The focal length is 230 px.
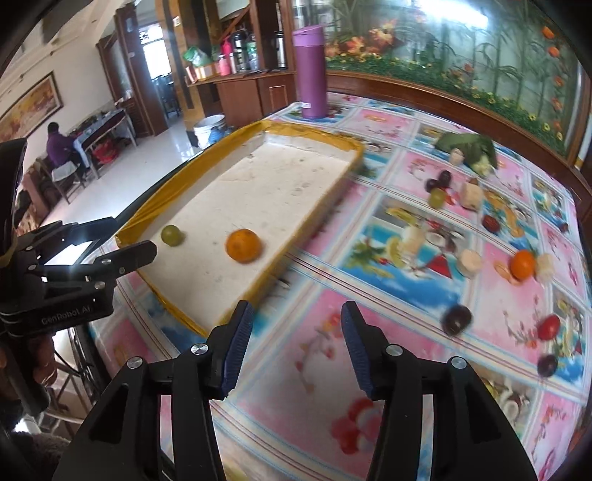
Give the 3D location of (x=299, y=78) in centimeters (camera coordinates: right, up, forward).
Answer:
(1.2, 35.4, 38.5)

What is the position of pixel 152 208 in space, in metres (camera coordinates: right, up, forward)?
(-0.177, 0.048, 0.242)

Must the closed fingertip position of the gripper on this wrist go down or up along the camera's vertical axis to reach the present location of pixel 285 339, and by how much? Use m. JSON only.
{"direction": "down", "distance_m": 0.037}

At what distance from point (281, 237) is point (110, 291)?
17.0 centimetres

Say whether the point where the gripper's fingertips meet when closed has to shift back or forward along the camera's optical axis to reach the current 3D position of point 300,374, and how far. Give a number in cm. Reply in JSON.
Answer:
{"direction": "forward", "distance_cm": 2.2}

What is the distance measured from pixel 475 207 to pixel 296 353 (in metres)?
0.28

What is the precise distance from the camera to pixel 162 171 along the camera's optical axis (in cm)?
195.2

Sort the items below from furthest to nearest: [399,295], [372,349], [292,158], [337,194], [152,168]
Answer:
[152,168] → [292,158] → [337,194] → [399,295] → [372,349]

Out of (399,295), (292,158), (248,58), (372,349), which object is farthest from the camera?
(248,58)

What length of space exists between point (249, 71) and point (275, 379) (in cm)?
173.4

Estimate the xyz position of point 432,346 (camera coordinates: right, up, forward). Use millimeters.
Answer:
(114, -82, 150)

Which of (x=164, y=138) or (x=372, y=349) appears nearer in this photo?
(x=372, y=349)

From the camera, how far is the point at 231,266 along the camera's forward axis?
21.8 centimetres

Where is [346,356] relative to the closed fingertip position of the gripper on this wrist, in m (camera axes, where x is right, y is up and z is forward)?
(0.039, -0.047, 0.027)

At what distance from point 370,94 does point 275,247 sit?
4.089 feet

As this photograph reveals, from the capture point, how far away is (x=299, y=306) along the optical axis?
0.613 feet

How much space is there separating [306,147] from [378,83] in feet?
3.42

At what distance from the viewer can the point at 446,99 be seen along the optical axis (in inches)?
30.09

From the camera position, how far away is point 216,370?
6.9 cm

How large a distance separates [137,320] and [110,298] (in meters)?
0.12

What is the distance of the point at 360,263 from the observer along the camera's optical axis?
20.8 centimetres

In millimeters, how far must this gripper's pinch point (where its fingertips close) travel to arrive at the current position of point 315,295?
66

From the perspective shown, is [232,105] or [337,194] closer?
[337,194]

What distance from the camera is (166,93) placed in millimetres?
2991

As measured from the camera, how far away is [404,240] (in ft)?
0.72

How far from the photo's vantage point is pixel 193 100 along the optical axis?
5.497 feet

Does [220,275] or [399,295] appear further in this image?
[220,275]
